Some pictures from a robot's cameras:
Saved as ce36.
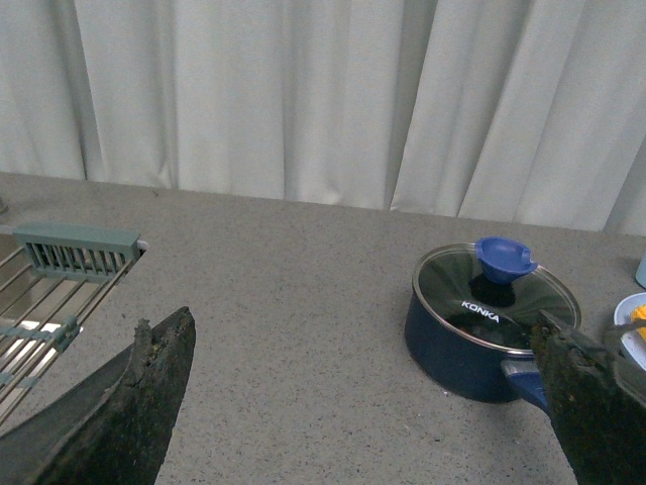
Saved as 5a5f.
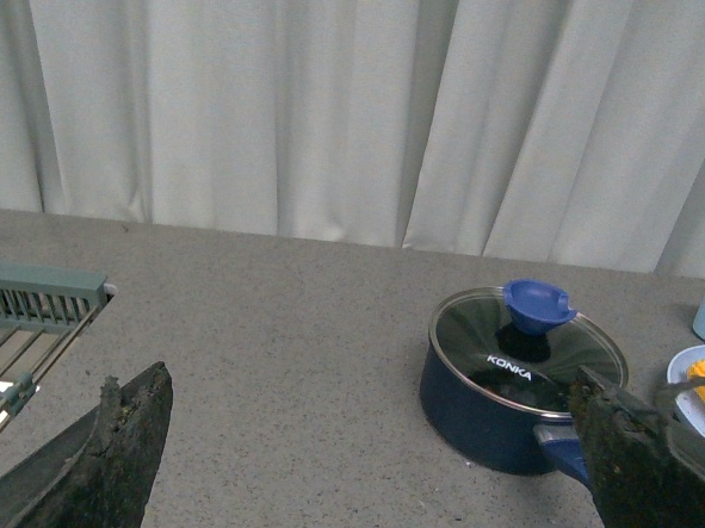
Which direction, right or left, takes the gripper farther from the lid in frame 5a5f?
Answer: left
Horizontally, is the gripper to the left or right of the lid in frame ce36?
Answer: left
